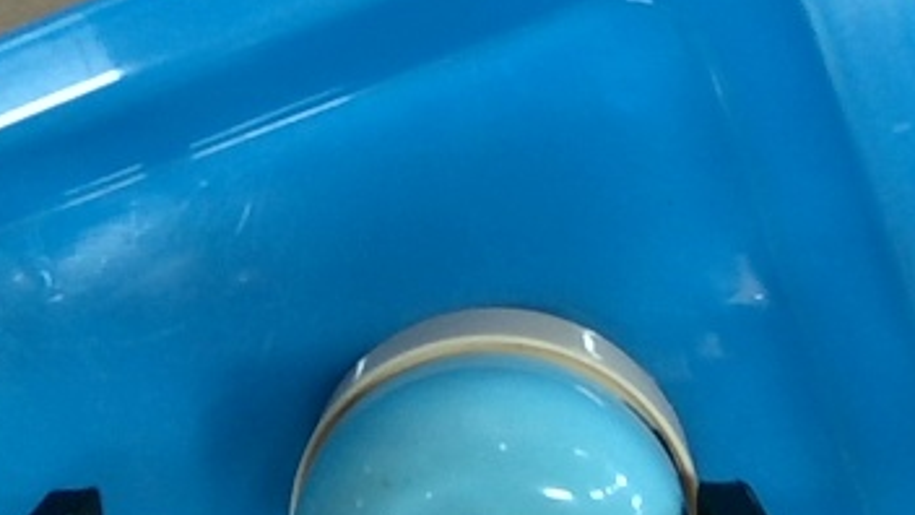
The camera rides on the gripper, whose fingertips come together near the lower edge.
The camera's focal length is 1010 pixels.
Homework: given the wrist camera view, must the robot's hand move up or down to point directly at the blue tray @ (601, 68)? up
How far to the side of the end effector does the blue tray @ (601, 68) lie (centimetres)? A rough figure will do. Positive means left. -3
